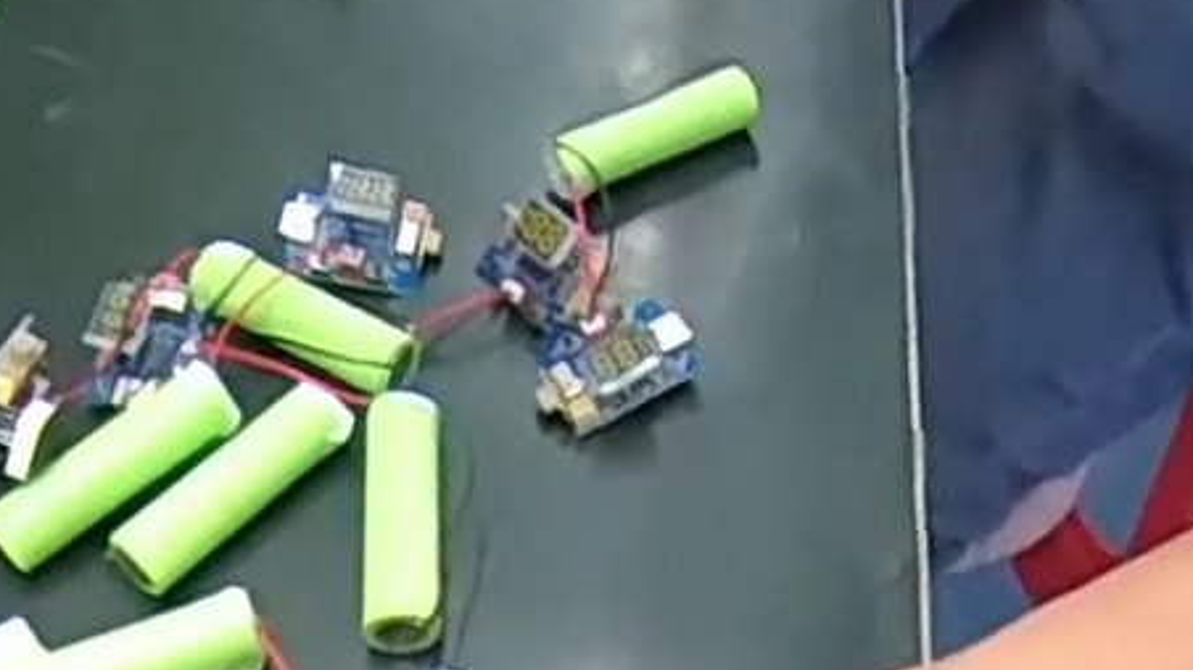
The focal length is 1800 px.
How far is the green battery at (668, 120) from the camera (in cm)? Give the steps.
Edge pixels: (555, 173), (757, 89)
Physical size: about 4.8 cm
Size in the image = sqrt((757 - 555)^2 + (173 - 89)^2) = 219 px
Depth = focal length * physical size / size in the image = 1800 * 4.8 / 219 = 39.5 cm
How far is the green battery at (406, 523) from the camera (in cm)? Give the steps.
Edge pixels: (401, 389), (401, 654)
Physical size: about 4.9 cm
Size in the image = 654 - 389 = 265 px
Depth = focal length * physical size / size in the image = 1800 * 4.9 / 265 = 33.3 cm
